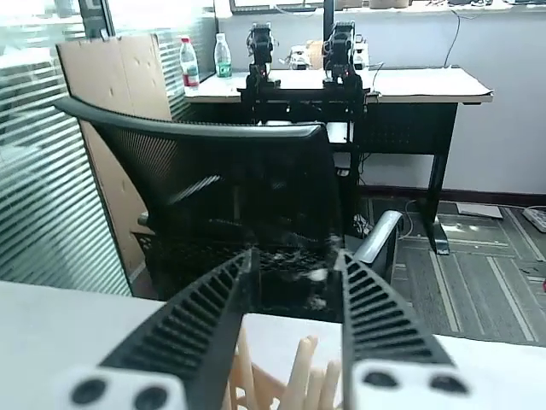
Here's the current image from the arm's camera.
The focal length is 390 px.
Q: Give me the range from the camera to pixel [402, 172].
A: About 6.7 feet
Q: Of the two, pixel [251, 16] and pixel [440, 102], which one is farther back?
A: Pixel [251, 16]
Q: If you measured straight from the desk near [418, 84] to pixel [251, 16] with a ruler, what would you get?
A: About 2.7 feet
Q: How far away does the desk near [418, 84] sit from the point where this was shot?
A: About 4.8 feet
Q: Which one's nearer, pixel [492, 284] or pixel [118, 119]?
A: Pixel [118, 119]
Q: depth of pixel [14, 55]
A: About 2.4 feet
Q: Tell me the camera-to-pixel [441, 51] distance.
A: About 5.6 feet
